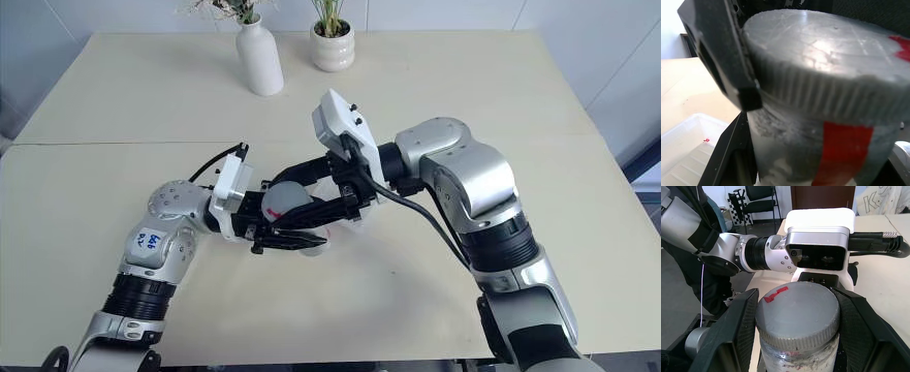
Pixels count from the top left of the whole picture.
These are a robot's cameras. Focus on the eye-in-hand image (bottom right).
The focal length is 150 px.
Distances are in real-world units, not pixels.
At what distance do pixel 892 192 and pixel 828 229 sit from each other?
1209mm

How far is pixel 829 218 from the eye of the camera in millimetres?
107

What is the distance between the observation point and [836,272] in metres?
0.137

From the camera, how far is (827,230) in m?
0.106

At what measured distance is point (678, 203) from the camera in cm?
21.6

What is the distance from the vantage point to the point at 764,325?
7.9 cm

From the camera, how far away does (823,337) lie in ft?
0.239

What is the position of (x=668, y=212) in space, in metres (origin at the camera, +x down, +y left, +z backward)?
(-0.091, 0.155, -0.205)

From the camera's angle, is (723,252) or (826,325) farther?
(723,252)

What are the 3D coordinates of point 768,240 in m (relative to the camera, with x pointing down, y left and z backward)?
(-0.060, 0.022, -0.237)

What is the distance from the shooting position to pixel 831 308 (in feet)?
0.270

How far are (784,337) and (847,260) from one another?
96mm

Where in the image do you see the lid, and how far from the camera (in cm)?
(797, 317), 7.9 cm

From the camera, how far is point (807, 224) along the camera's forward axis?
0.111 meters

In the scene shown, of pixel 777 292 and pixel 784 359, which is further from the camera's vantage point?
pixel 777 292

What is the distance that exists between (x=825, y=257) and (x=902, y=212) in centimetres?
113.0

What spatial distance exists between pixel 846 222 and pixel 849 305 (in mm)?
61

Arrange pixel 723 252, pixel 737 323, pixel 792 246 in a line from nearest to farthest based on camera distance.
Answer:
1. pixel 737 323
2. pixel 792 246
3. pixel 723 252
